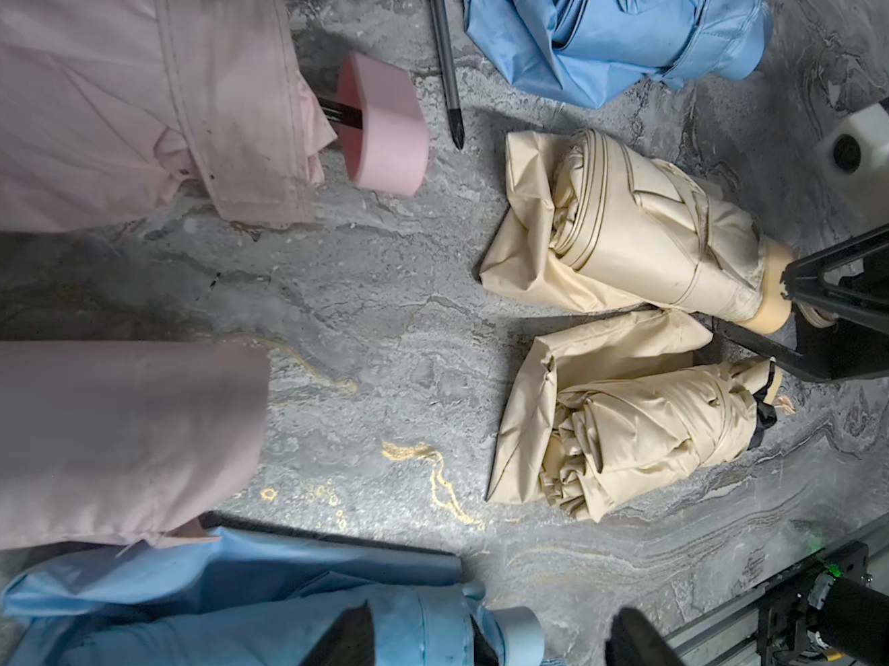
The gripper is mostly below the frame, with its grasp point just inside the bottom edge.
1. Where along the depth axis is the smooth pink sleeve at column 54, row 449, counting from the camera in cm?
11.5
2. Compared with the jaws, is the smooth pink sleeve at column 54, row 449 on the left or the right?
left
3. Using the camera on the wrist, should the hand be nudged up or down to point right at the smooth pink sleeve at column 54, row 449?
up
